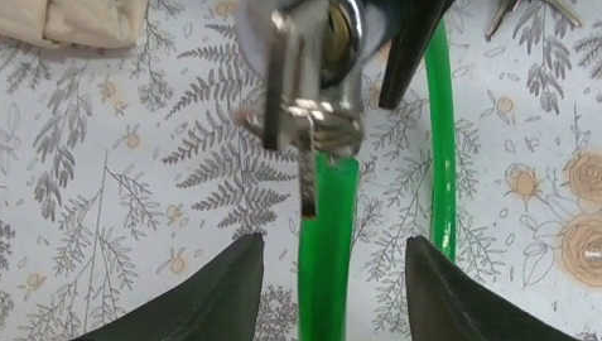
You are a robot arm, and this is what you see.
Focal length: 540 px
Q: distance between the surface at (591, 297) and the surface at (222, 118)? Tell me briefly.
They're about 24.3 centimetres apart.
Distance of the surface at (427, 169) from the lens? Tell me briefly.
Around 31.9 centimetres.
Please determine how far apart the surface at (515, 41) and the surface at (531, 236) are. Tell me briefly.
Around 12.0 centimetres.
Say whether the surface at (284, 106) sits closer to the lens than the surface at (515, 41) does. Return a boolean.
True
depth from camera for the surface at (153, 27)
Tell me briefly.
That's 38.0 centimetres.
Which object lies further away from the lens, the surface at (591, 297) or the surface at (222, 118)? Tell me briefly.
The surface at (222, 118) is farther.
